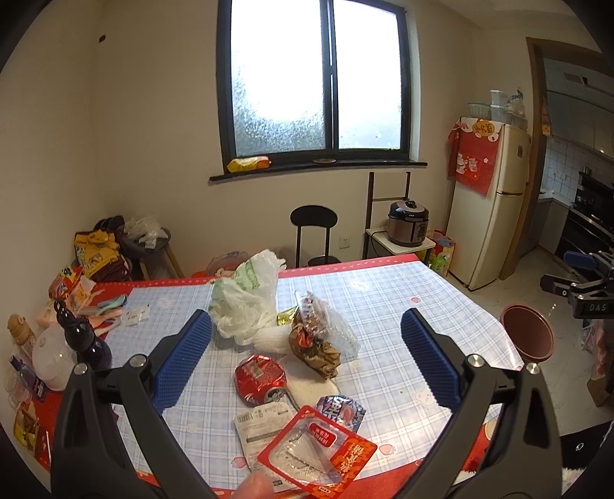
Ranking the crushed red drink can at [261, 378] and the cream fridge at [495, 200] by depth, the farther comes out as the cream fridge.
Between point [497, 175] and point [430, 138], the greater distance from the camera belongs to point [430, 138].
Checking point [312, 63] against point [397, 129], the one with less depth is point [312, 63].
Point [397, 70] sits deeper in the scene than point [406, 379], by 94 cm.
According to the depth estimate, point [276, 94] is 124 cm from the camera.
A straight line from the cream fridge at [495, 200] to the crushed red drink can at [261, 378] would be 173 cm long.
